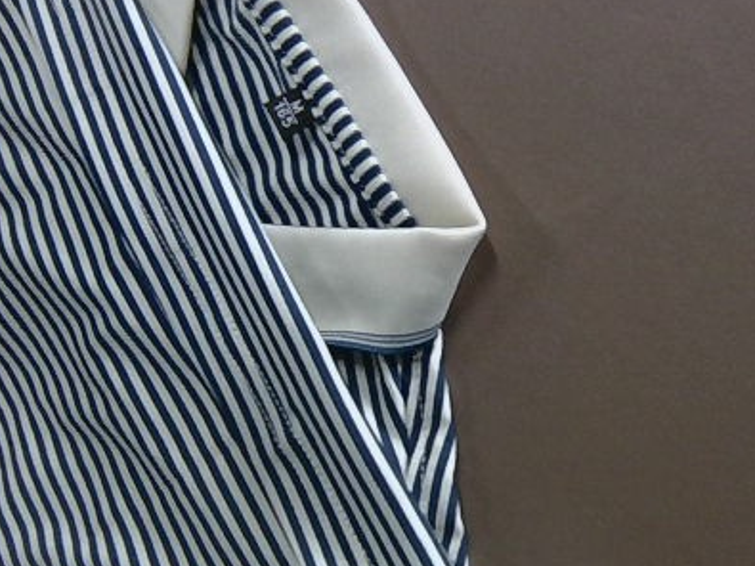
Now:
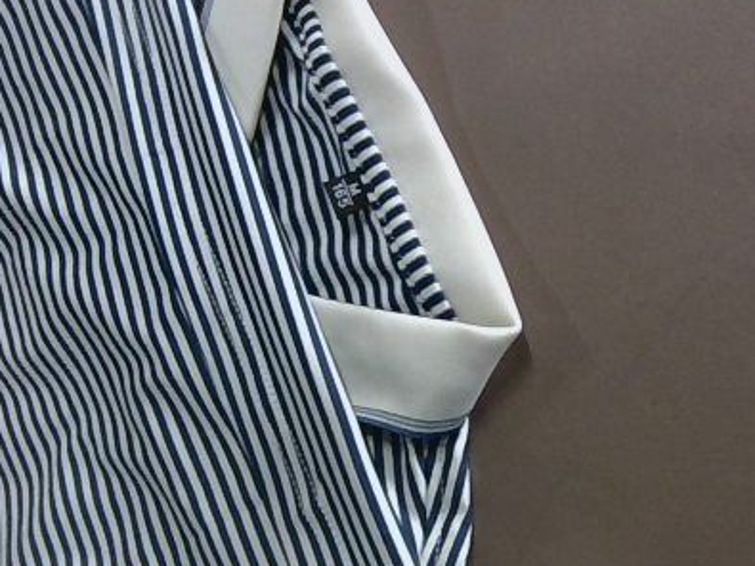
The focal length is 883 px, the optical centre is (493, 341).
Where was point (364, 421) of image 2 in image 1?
[333, 345]
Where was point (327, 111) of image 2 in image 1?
[260, 29]
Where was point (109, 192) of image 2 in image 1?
[40, 143]
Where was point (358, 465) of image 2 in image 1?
[332, 390]
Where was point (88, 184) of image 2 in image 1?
[17, 138]
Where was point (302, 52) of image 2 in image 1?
out of view
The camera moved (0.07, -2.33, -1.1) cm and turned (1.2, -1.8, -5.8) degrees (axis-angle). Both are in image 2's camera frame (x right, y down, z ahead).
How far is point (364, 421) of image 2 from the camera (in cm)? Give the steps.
Same point in image 1: (333, 345)
Lens distortion: small
With the camera's turn undone = (333, 345) rotated by (-1.2, 1.8, 5.8) degrees = (361, 349)
Shift in y = 349 - 421 = -72 px
Pixels from centre = 349 - 341 = 8 px
Depth = (focal length · move down - pixels from centre · move ahead) / shift = (883 · (-2.33) - 8 · (-1.1)) / (-72) = (-2057.39 - (-8.8)) / (-72) = -2048.59 / (-72) = 28.5 cm
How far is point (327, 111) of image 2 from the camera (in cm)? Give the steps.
Same point in image 1: (260, 29)
Lens distortion: small
With the camera's turn undone = (260, 29) rotated by (-1.2, 1.8, 5.8) degrees = (322, 32)
Shift in y = 32 - 111 = -79 px
Pixels from centre = 32 - 341 = -309 px
Depth = (focal length · move down - pixels from centre · move ahead) / shift = (883 · (-2.33) - (-309) · (-1.1)) / (-79) = (-2057.39 - 339.9) / (-79) = -2397.29 / (-79) = 30.3 cm
